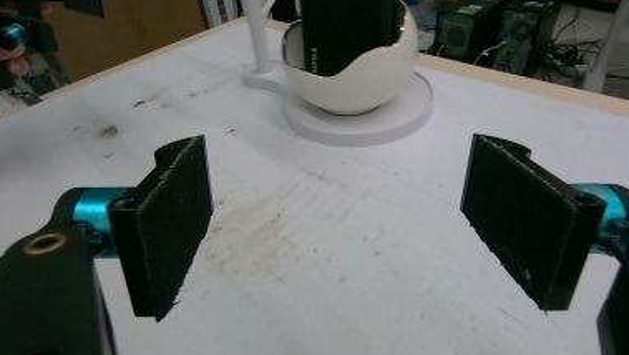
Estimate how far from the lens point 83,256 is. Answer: The depth is 6.2 cm.
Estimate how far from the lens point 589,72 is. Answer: The depth is 149.7 cm.
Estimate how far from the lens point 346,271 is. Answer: The depth is 24.8 cm.
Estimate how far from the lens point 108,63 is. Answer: The depth is 174.8 cm.
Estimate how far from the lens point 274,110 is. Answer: The depth is 42.2 cm.
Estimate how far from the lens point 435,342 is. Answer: The depth is 20.6 cm.
